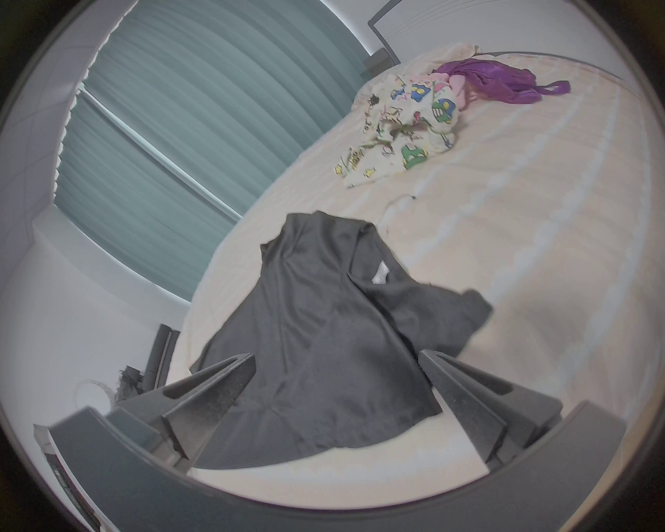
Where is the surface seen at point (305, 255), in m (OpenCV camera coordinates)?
(-0.044, -0.018, 0.299)

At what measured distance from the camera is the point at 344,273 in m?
0.21

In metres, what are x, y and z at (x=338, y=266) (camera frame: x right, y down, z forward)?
(0.009, 0.000, 0.227)

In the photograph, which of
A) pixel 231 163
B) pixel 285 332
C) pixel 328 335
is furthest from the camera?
pixel 231 163

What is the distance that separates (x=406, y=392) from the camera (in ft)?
0.35

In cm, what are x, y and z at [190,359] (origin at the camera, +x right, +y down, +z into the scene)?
(-48.8, 32.2, 47.7)

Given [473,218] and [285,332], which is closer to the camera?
[473,218]

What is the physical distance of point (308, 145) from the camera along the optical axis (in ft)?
4.30

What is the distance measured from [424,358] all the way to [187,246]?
221.0 centimetres

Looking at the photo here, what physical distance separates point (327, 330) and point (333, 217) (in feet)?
0.60

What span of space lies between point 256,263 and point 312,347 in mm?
348

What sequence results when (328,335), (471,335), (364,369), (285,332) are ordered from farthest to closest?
(285,332), (328,335), (364,369), (471,335)

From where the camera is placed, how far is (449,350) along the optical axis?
0.10m

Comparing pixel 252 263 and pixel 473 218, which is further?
pixel 252 263

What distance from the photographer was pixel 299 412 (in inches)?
5.78

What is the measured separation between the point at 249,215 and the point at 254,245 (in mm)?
593

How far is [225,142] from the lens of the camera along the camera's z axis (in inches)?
44.55

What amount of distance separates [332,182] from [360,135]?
25.0 cm

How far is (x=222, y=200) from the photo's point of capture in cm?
142.0

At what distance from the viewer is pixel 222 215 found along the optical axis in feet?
4.94

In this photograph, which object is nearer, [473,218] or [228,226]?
[473,218]

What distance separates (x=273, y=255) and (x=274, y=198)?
513 millimetres

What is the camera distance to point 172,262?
1.65 meters
